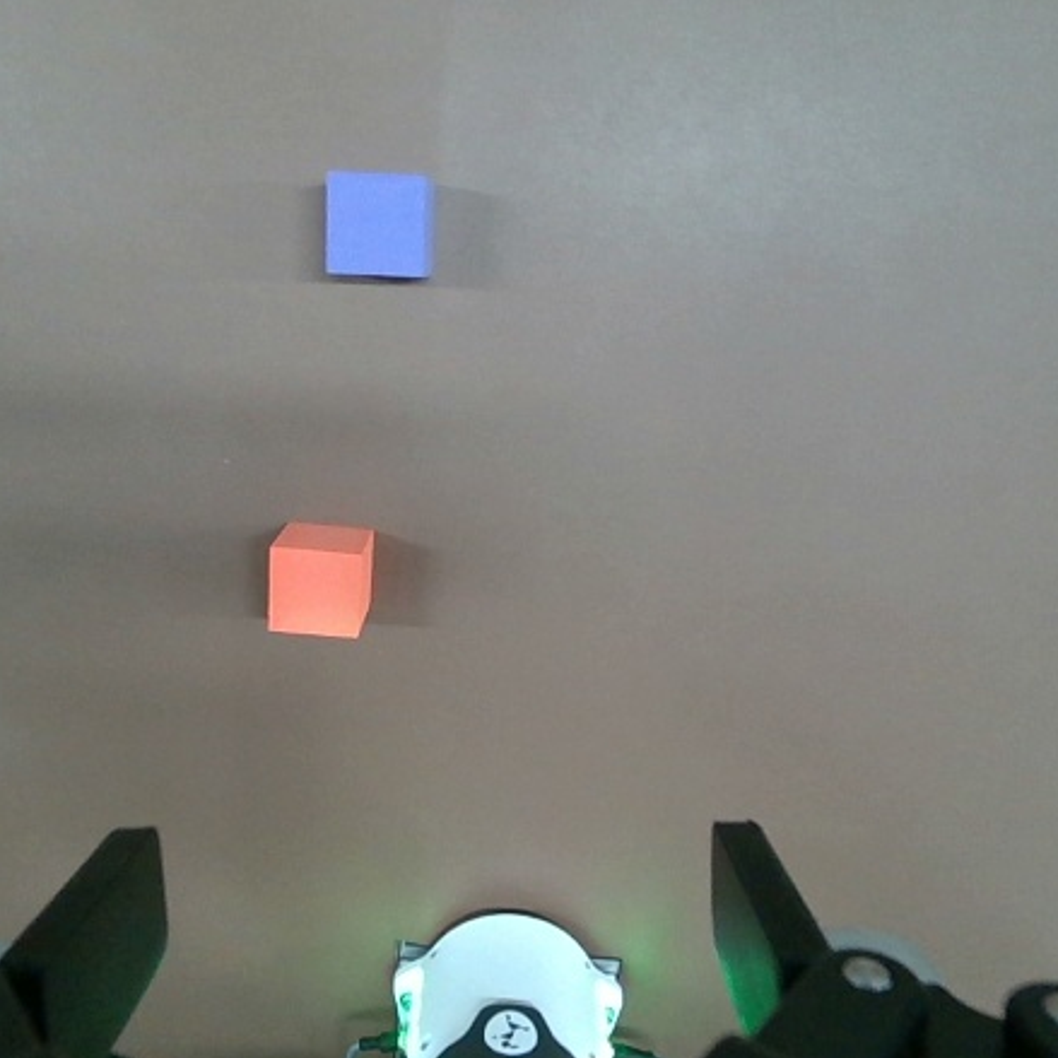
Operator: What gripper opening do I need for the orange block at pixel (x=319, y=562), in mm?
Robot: About 66 mm.
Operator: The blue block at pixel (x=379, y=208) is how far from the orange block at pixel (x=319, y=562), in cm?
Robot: About 23.2 cm.
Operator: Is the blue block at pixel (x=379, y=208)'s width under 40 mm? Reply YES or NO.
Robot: NO.
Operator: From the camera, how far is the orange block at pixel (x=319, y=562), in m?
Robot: About 0.625 m.
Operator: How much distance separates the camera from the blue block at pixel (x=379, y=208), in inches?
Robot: About 22.0 in.
